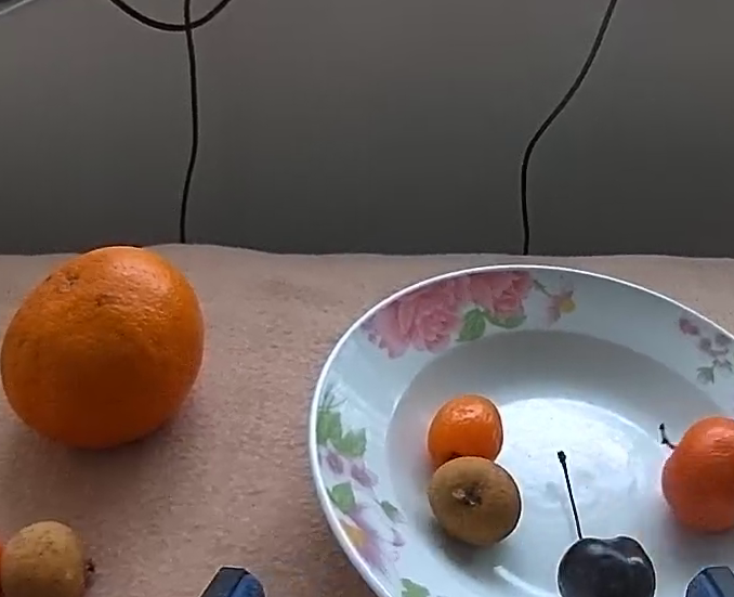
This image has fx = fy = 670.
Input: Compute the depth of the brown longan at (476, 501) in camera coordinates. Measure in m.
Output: Looks like 0.179 metres.
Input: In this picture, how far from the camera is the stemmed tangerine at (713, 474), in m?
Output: Its depth is about 0.177 metres.
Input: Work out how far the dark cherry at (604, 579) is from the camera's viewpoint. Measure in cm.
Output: The depth is 15.6 centimetres.
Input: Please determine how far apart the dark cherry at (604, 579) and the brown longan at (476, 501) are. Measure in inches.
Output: About 1.7 inches.
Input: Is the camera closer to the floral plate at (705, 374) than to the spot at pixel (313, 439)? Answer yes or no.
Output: no
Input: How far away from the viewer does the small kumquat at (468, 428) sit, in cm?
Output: 20.2 centimetres from the camera.
